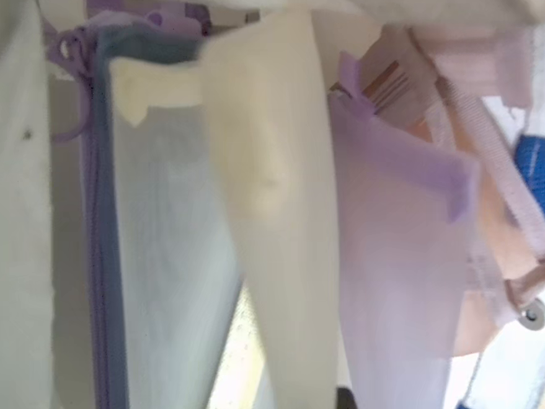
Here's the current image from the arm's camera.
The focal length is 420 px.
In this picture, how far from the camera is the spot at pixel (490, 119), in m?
approx. 0.143 meters
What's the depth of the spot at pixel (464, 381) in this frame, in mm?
approx. 207 millimeters
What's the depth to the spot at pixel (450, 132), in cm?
approx. 14.2 centimeters
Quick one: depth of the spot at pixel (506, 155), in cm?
approx. 14.6 centimeters
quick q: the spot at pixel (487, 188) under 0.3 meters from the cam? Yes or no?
yes
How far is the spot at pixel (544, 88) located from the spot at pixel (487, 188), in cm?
approx. 4.1 centimeters
